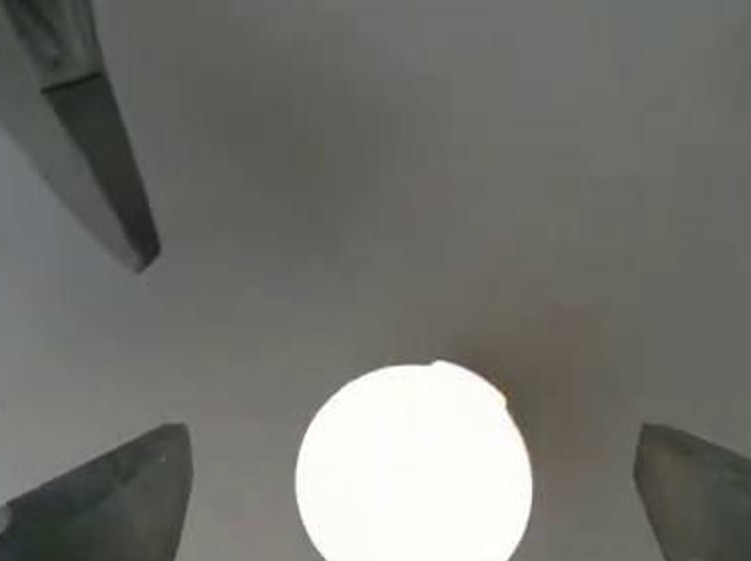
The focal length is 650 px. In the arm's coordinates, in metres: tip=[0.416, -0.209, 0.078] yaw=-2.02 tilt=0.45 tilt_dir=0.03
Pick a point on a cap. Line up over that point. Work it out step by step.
Cap: pixel (413, 480)
Spot straight below the gripper: (431, 453)
Gap right in the picture ≈ -0.004 m
Gap up in the picture ≈ -0.005 m
Picture right, in the arm's axes = (cos(yaw), sin(yaw)) = (cos(-2.02), sin(-2.02)) = (-0.434, -0.901)
Picture up, in the arm's axes = (-sin(yaw), cos(yaw)) = (0.901, -0.434)
Move = gap right × picture right + gap up × picture up = -0.004 × (-0.434, -0.901) + (-0.005) × (0.901, -0.434) = (-0.003, 0.006) m
New position = tip + move = (0.416, -0.209) + (-0.003, 0.006) = (0.413, -0.203) m
Length of the move = √((-0.003)² + 0.006²) = 0.007 m
Lined up before moving (within 0.02 m)? 0.007 < 0.02, so yes
